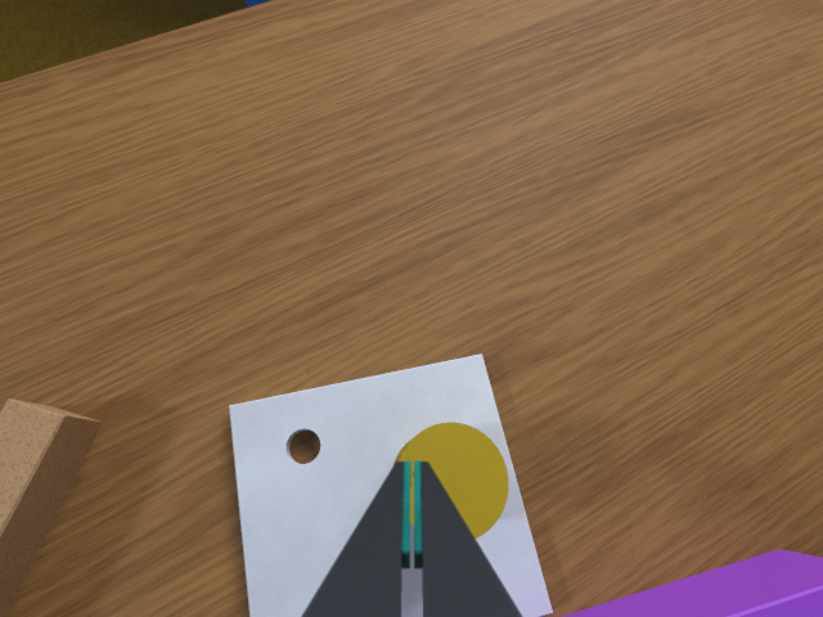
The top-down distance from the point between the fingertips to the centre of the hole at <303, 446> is 4cm.
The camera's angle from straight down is 20 deg.
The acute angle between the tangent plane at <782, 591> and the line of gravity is 1 deg.
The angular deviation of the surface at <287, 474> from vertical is 90 deg.
